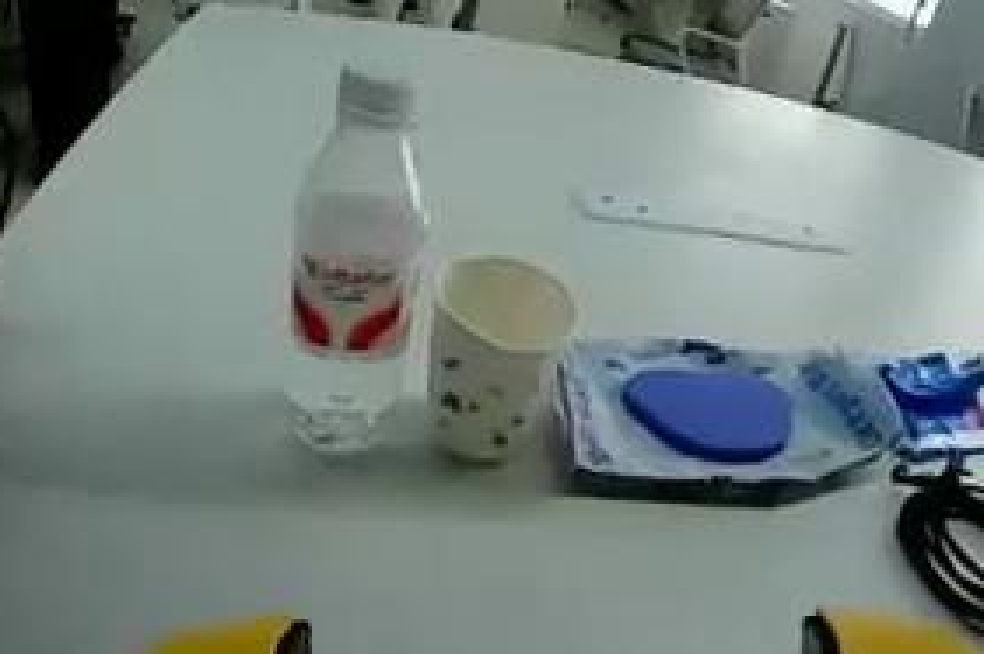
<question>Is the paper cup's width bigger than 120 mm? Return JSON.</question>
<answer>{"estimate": false}</answer>
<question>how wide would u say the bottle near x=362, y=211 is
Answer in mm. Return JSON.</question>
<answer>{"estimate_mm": 47}</answer>
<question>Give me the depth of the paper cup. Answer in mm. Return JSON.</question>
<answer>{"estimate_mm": 354}</answer>
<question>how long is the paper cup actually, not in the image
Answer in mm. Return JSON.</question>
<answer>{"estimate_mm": 99}</answer>
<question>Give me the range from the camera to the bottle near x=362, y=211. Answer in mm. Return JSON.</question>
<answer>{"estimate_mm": 268}</answer>
